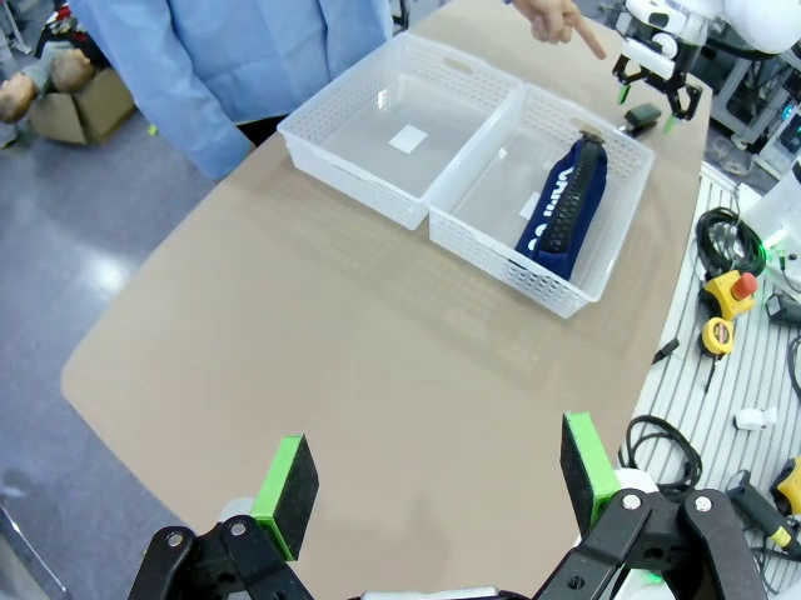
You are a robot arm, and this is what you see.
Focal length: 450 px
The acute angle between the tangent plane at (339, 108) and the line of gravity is 13 degrees.
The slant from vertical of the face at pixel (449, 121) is 89 degrees.
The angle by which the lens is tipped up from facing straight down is 26 degrees.
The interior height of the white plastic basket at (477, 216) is 0.071 metres.
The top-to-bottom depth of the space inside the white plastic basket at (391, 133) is 0.073 metres.
